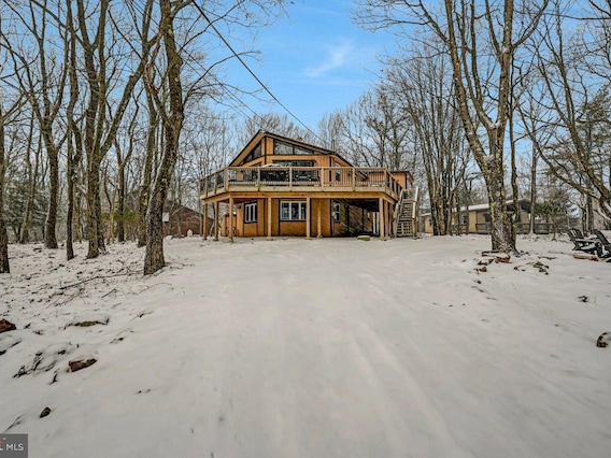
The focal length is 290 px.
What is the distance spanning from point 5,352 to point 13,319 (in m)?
1.29

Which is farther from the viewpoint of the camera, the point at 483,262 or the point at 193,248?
the point at 193,248

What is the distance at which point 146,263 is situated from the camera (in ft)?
20.5

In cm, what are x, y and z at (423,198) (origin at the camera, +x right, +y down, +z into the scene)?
(1537, -401, 3846)

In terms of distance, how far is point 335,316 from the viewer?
11.6ft

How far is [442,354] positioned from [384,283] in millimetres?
2314

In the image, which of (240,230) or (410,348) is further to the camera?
(240,230)

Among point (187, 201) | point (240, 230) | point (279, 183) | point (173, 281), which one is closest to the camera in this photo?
point (173, 281)

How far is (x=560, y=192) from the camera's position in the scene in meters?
19.4

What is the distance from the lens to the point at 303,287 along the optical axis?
4.73 m

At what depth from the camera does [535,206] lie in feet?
71.7

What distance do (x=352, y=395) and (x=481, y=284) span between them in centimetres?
349

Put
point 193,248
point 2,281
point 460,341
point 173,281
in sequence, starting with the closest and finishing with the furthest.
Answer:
point 460,341
point 173,281
point 2,281
point 193,248

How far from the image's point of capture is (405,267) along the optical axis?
248 inches

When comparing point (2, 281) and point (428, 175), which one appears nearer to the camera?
point (2, 281)

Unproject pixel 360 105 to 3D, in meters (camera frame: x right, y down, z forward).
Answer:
(4.53, -10.14, 24.05)

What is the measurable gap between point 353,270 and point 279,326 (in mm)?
3100

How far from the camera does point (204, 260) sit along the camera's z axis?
7.60m

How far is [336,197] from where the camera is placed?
1343 centimetres

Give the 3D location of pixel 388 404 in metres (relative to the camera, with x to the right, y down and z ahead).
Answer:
(0.58, 1.22, 2.04)

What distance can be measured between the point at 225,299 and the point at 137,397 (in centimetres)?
206

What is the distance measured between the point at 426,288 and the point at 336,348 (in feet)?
7.91

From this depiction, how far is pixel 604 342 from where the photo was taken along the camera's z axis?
107 inches
